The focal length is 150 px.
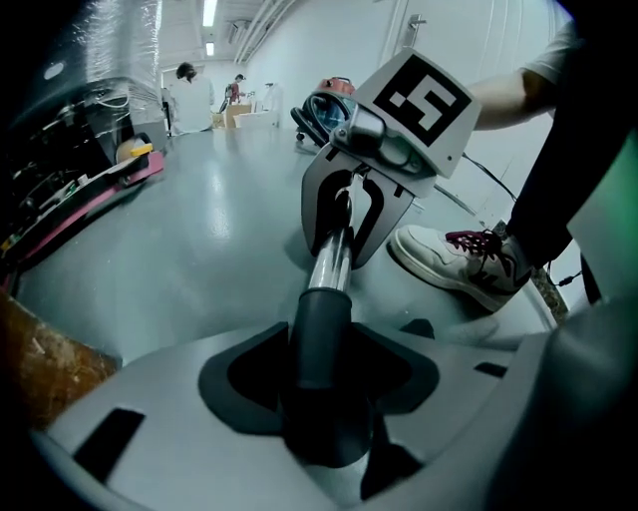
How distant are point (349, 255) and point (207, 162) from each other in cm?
57.6

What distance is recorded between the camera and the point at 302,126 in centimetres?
51.1

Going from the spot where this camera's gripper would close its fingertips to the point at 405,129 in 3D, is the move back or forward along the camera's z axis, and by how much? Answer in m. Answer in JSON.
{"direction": "back", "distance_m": 0.030}

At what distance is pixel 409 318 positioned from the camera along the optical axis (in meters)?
0.167

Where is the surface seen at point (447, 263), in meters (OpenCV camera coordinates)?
(0.193, 0.016, 0.185)

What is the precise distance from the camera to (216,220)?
218 millimetres

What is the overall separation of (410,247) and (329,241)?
0.469 ft

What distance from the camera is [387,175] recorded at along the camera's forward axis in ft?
0.395

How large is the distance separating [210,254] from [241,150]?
607 mm

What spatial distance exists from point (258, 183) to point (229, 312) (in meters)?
0.308

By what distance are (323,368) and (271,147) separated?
83.0 cm

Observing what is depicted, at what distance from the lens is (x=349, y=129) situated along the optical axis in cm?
9.5

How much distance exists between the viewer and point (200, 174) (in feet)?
1.081

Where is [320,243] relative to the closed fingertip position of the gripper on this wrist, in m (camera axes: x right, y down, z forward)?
(-0.006, -0.065, 0.052)

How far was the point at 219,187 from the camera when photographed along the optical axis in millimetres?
292

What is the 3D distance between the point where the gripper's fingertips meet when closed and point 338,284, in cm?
3.1

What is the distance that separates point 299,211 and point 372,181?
0.171 meters

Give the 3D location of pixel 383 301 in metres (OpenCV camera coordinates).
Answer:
(0.083, 0.062, 0.179)

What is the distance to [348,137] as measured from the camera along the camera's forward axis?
0.104m

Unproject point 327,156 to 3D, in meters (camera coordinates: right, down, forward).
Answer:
(0.009, -0.094, 0.130)

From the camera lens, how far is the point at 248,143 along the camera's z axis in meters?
0.647

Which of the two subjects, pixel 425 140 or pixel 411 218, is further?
pixel 411 218

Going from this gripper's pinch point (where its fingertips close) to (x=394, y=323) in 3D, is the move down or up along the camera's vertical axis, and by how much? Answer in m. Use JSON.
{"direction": "down", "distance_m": 0.031}

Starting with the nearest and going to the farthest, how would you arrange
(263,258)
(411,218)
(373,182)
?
(373,182)
(263,258)
(411,218)

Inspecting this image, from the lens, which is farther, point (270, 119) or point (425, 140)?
point (270, 119)

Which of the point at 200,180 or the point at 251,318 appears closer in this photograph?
the point at 251,318

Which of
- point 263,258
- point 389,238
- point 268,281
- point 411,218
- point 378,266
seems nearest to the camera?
point 268,281
